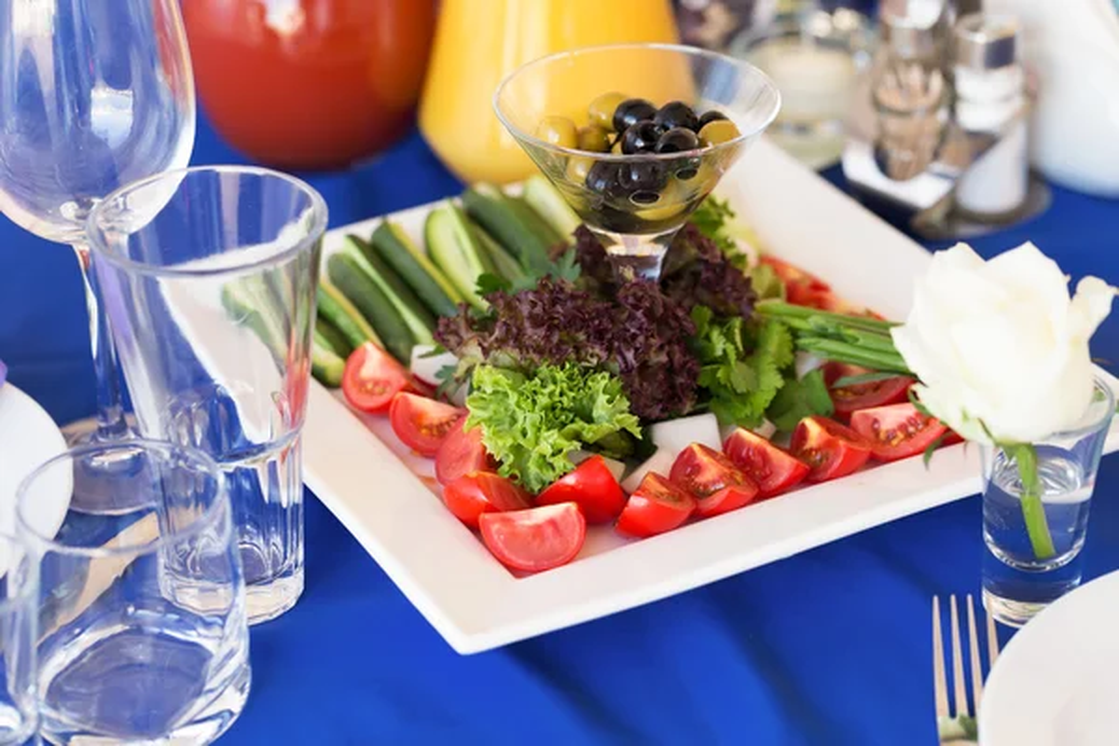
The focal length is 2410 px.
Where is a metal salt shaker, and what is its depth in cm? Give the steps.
Position in the image: (991, 114)
Edges: (985, 15), (996, 219)
Size in the image = √((996 - 985)² + (219 - 15)²) = 204 px
Actual size ≈ 9.7 cm
Depth = focal length · actual size / size in the image = 2410 · 9.7 / 204 = 114.6 cm
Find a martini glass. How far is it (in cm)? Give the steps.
Position in the image: (640, 178)
Edges: (521, 144), (771, 122)
Size in the image = √((771 - 521)² + (144 - 122)²) = 251 px
Actual size ≈ 10.1 cm
Depth = focal length · actual size / size in the image = 2410 · 10.1 / 251 = 97.0 cm
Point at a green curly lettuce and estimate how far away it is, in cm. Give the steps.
Position in the image: (549, 418)
Edges: (467, 418), (636, 420)
Size in the image = √((636 - 467)² + (420 - 418)²) = 169 px
Actual size ≈ 6.5 cm
Depth = focal length · actual size / size in the image = 2410 · 6.5 / 169 = 92.7 cm
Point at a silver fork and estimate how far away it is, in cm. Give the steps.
Position in the image: (963, 704)
Edges: (957, 741), (968, 595)
Size in the image = √((968 - 957)² + (741 - 595)²) = 146 px
Actual size ≈ 4.8 cm
Depth = focal length · actual size / size in the image = 2410 · 4.8 / 146 = 79.2 cm
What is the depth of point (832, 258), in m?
1.097
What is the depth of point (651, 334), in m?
0.929
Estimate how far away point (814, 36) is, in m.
1.295
